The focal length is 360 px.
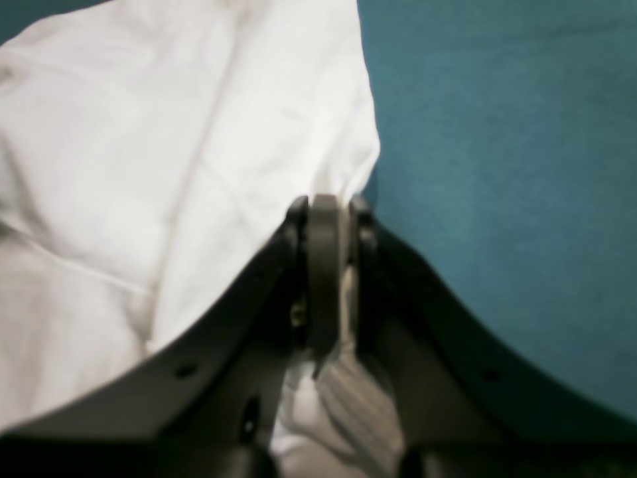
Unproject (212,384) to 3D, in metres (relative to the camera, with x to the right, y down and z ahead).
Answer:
(-0.016, 0.022, 0.057)

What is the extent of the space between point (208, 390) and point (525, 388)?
4.7 centimetres

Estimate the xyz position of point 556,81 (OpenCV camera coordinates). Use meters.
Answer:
(0.084, -0.055, 0.122)

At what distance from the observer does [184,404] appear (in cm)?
5.2

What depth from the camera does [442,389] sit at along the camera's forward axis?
60mm

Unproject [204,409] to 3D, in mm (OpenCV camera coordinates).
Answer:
(-16, 25, 54)

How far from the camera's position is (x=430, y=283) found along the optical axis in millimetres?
78

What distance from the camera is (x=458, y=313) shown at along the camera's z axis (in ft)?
0.227

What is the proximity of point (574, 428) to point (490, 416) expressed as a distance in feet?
0.035

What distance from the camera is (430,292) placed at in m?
0.075

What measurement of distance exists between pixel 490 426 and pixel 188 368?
0.046 metres

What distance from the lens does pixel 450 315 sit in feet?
0.224

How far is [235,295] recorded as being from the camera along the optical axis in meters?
0.077

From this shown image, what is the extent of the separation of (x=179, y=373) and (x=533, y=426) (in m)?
0.052

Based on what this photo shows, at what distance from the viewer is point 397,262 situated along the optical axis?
0.085 meters

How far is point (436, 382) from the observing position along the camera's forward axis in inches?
2.44
